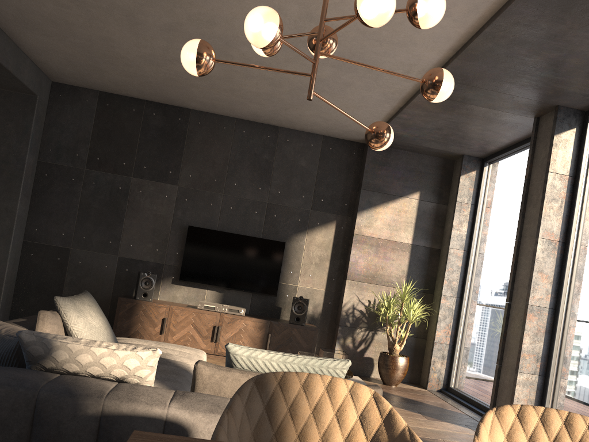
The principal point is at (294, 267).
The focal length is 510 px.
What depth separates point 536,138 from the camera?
486cm

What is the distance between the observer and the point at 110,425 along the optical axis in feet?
5.53

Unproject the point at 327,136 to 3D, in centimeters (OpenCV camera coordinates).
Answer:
(44, -175, 678)

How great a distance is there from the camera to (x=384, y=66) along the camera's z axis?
445cm

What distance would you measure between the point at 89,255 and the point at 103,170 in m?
1.09

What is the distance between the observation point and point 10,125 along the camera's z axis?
6049 mm

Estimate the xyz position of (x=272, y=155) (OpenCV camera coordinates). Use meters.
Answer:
(-0.29, -1.47, 6.70)

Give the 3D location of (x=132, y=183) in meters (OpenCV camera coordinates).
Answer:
(-2.08, -1.08, 6.49)

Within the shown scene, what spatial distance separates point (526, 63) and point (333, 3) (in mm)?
1559

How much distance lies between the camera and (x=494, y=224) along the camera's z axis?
5968 mm

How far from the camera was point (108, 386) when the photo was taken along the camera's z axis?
1816 millimetres

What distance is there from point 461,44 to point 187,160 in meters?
3.79

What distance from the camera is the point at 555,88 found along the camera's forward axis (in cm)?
424

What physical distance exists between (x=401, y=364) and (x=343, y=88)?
3233 mm

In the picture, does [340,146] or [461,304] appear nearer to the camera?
[461,304]

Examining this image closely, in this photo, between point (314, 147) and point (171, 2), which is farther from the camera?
point (314, 147)

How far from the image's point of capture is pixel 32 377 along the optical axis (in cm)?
175

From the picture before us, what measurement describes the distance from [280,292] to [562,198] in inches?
137

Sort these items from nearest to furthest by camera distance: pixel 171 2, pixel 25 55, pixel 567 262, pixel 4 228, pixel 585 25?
pixel 585 25 < pixel 171 2 < pixel 567 262 < pixel 25 55 < pixel 4 228

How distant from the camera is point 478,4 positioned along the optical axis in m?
3.33

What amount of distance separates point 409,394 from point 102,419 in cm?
471

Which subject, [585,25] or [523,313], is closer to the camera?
[585,25]

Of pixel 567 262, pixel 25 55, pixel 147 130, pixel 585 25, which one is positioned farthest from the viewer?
pixel 147 130
